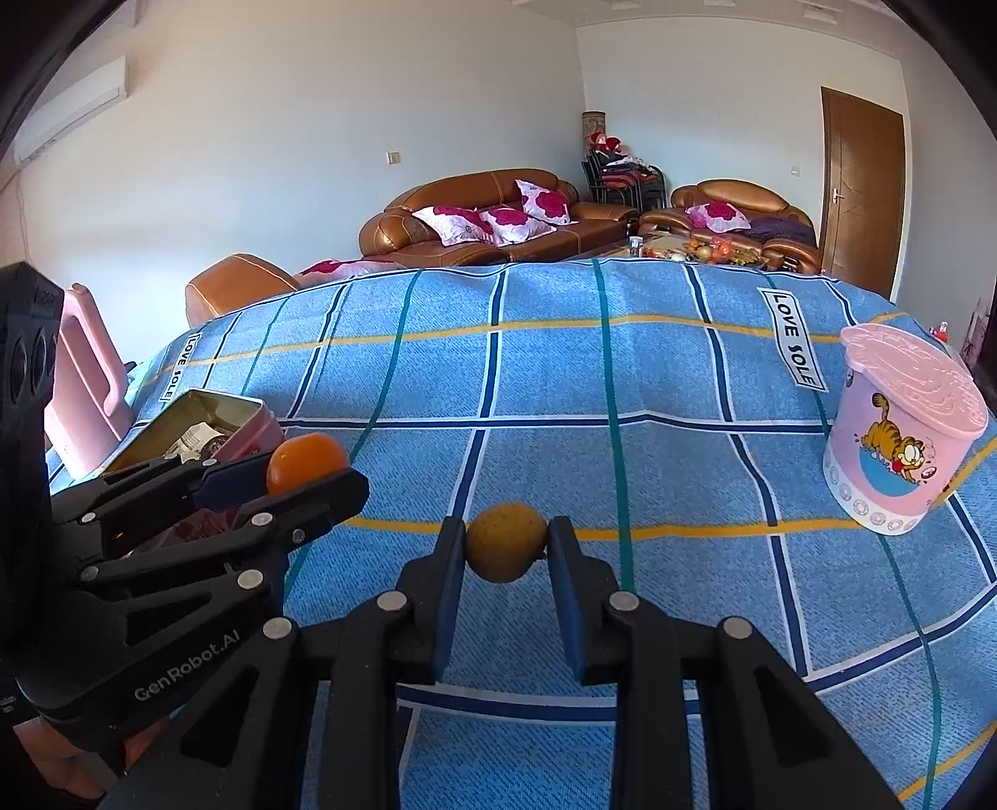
(1) Give a pixel on a small yellow-brown fruit, and its distance along the optical axis in millimetres.
Solution: column 505, row 541, 110 mm
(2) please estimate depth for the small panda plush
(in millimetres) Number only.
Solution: Not found
